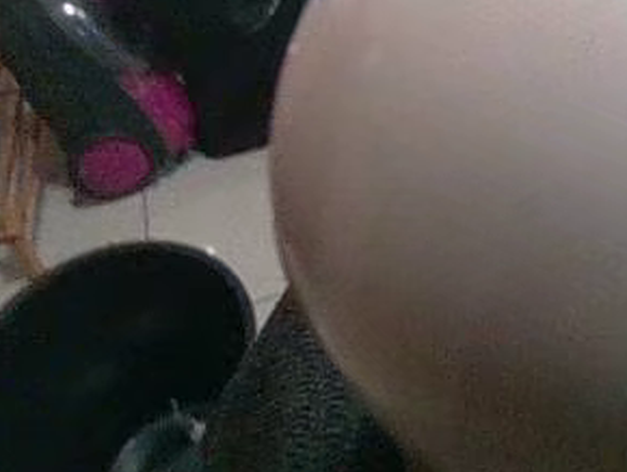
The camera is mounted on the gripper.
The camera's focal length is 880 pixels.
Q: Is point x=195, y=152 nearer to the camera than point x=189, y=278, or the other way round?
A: In this photo, of point x=189, y=278 and point x=195, y=152, the one closer to the camera is point x=189, y=278.
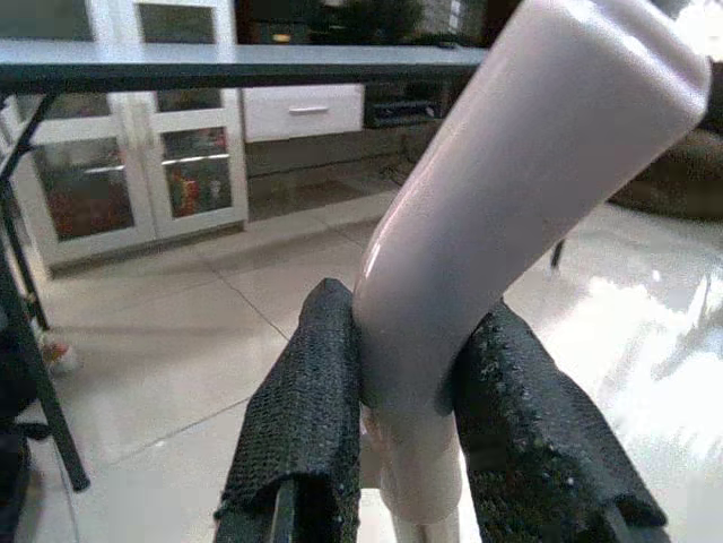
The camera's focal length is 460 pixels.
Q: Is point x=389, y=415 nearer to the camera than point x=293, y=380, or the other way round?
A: In this photo, of point x=293, y=380 and point x=389, y=415, the one closer to the camera is point x=293, y=380.
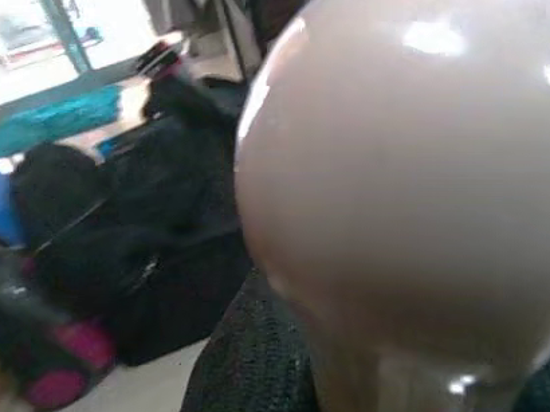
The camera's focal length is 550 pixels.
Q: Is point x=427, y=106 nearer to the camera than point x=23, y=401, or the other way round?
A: In this photo, of point x=23, y=401 and point x=427, y=106, the one closer to the camera is point x=427, y=106.
